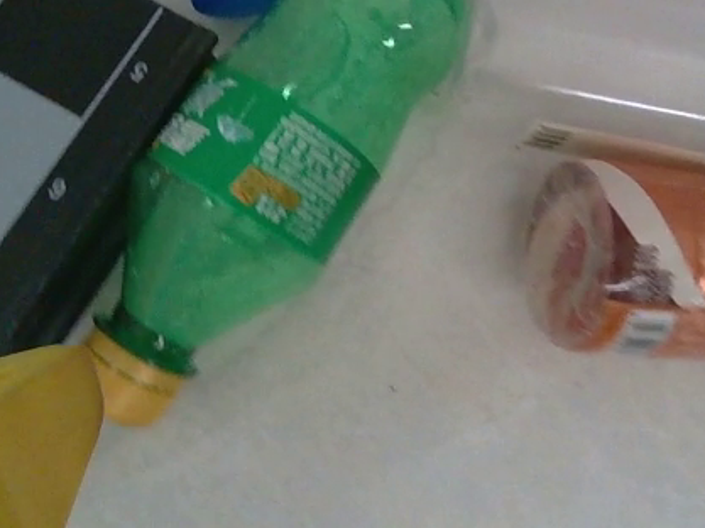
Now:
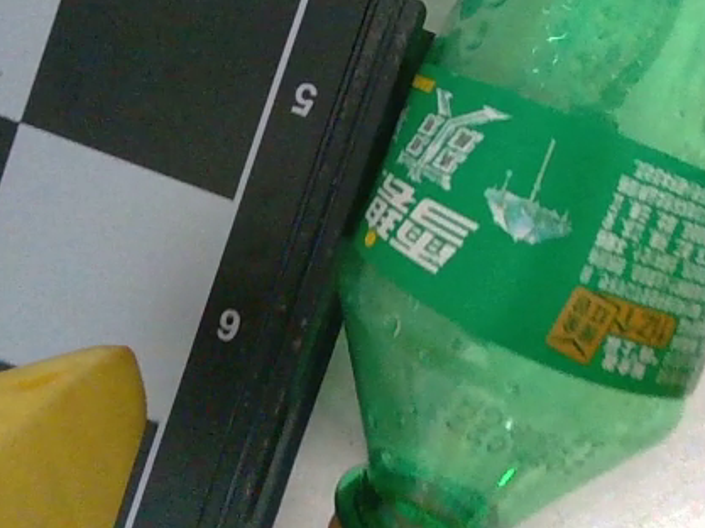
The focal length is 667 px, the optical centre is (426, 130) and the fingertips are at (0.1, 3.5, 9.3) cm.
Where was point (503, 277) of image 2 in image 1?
[215, 157]
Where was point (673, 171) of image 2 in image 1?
[309, 120]
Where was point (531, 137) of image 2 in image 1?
[246, 94]
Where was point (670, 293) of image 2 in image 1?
[298, 181]
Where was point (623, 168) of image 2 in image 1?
[284, 112]
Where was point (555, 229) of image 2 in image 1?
[245, 136]
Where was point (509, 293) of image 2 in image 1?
[216, 164]
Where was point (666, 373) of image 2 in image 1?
[293, 227]
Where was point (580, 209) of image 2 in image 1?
[260, 128]
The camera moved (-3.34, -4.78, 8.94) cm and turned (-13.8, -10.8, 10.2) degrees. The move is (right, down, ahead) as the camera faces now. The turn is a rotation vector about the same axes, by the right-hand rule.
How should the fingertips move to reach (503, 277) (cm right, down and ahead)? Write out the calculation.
In image 1: (215, 157)
Lens distortion: small
Corrected for the turn = (215, 157) rotated by (13.8, 10.8, -10.2) degrees = (339, 22)
Shift in y = 22 - 277 = -255 px
Pixels from centre = 22 - 130 = -108 px
Depth = (focal length * move down - pixels from centre * move ahead) / shift = (667 * (-4.78) - (-108) * 8.94) / (-255) = (-3188.26 - (-965.52)) / (-255) = -2222.74 / (-255) = 8.7 cm
Right of the camera = (x - centre x) * depth / focal length = (503 - 426) * 8.7 / 667 = 1.0 cm
Down from the camera = (y - centre y) * depth / focal length = (277 - 130) * 8.7 / 667 = 1.9 cm
From the fingertips = (right, down, depth) - fingertips = (1.0, 1.9, 8.7) - (0.1, 3.5, 9.3) = (0.9, -1.6, -0.6) cm
Between the fingers? maybe
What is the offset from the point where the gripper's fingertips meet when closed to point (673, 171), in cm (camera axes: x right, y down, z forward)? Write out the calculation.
In image 1: (309, 120)
Lens distortion: small
Corrected for the turn = (309, 120) rotated by (13.8, 10.8, -10.2) degrees = (420, -32)
Shift in x = 420 - 673 = -253 px
Pixels from centre = 420 - 426 = -6 px
Depth = (focal length * move right - pixels from centre * move ahead) / shift = (667 * (-3.34) - (-6) * 8.94) / (-253) = (-2227.78 - (-53.64)) / (-253) = -2174.14 / (-253) = 8.6 cm
Right of the camera = (x - centre x) * depth / focal length = (673 - 426) * 8.6 / 667 = 3.2 cm
Down from the camera = (y - centre y) * depth / focal length = (171 - 130) * 8.6 / 667 = 0.5 cm
From the fingertips = (right, down, depth) - fingertips = (3.2, 0.5, 8.6) - (0.1, 3.5, 9.3) = (3.1, -3.0, -0.7) cm
Between the fingers? no
